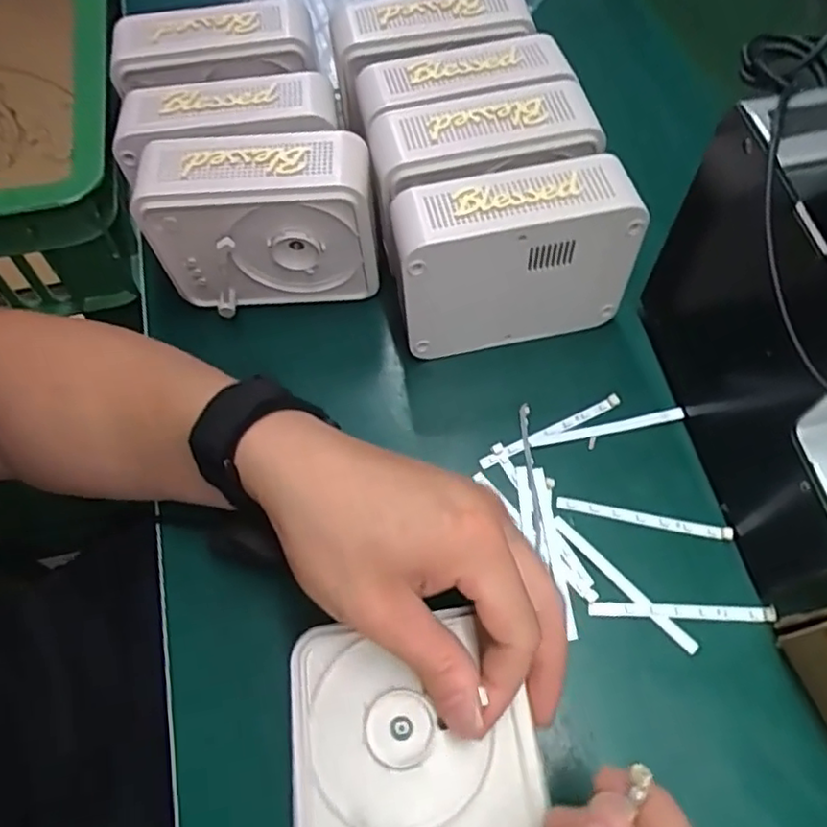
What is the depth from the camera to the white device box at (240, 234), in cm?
37.3
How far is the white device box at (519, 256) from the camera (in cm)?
35.6
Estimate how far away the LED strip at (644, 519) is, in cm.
33.8
